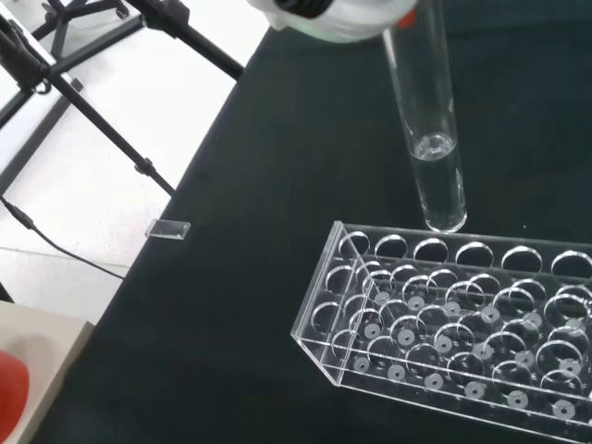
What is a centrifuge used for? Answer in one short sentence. A centrifuge spins samples quickly to separate parts of different densities.
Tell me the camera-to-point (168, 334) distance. roughly 0.448 metres
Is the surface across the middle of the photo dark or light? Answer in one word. Dark
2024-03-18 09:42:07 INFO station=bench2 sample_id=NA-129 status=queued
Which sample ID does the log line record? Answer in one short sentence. The log line records sample ID NA-129.
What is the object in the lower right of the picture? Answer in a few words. A clear rack with round holes
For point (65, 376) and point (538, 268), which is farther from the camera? point (65, 376)
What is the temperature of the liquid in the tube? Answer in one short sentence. I can't tell the liquid's temperature from a photo.
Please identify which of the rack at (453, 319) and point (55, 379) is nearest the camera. the rack at (453, 319)
